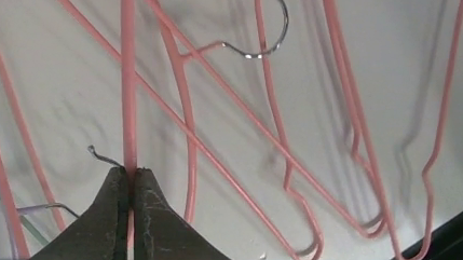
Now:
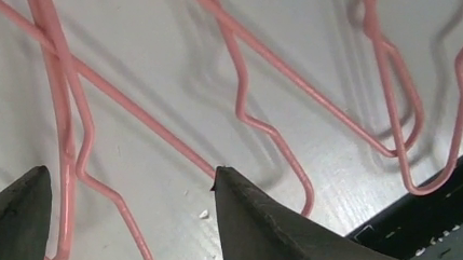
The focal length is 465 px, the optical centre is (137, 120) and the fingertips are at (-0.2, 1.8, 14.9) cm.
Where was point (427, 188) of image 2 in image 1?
[410, 252]
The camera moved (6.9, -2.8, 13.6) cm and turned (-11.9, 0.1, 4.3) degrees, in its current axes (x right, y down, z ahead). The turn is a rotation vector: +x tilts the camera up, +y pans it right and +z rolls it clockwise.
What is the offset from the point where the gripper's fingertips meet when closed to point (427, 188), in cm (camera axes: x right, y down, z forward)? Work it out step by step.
Match in image 1: (410, 252)
Lens distortion: small
Corrected for the turn = (410, 252) rotated by (11.9, -0.1, -4.3) degrees = (406, 132)
Disparity in y = 132 - 188 = -56 px
Pixels from centre = 132 - 120 = 12 px
Depth = (focal length * move down - pixels from centre * move ahead) / disparity = (465 * (-2.8) - 12 * 13.6) / (-56) = (-1302 - 163.2) / (-56) = -1465.2 / (-56) = 26.2 cm
Right of the camera: about 16.6 cm
Down from the camera: about 3.8 cm
From the fingertips = (right, down, depth) - fingertips = (16.6, 3.8, 26.2) - (-0.2, 1.8, 14.9) = (16.8, 2.0, 11.3) cm
Between the fingers? no
